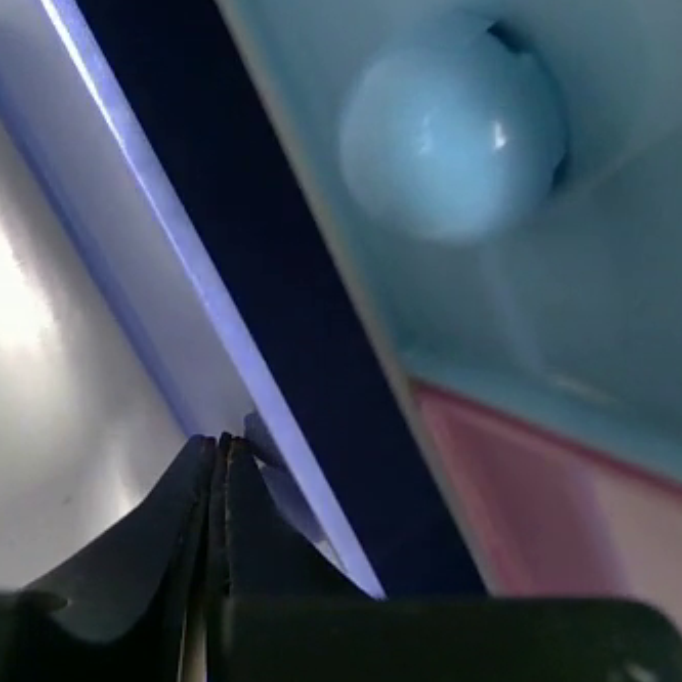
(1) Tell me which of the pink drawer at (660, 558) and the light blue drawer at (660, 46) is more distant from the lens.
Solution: I'd go with the pink drawer.
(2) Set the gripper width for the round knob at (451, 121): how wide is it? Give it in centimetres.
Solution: It's about 1.9 centimetres across.
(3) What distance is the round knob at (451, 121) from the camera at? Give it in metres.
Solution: Close to 0.064 metres.
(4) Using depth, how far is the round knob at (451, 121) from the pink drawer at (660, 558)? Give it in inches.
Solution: It's about 2.1 inches.
